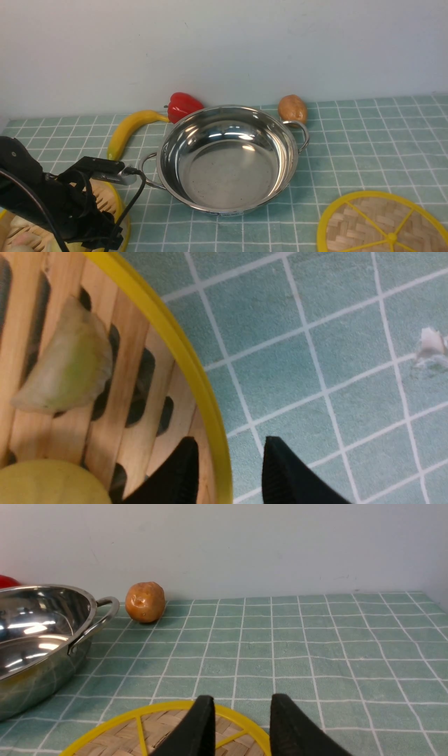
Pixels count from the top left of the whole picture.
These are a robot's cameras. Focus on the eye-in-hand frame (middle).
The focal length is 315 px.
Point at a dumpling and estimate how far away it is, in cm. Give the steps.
Location: (66, 367)
Edges: (46, 414), (99, 319)
Apparent span = √((99 − 46)² + (414 − 319)²) = 109 px
Real span ≈ 4.1 cm
Depth = focal length × real span / apparent span = 315 × 4.1 / 109 = 11.8 cm
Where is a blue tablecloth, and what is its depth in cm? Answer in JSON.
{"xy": [280, 375], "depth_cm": 17.5}
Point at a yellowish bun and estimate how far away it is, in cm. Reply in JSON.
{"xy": [45, 483], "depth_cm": 11.0}
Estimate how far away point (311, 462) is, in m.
0.189
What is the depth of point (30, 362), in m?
0.125
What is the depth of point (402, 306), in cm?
18.3
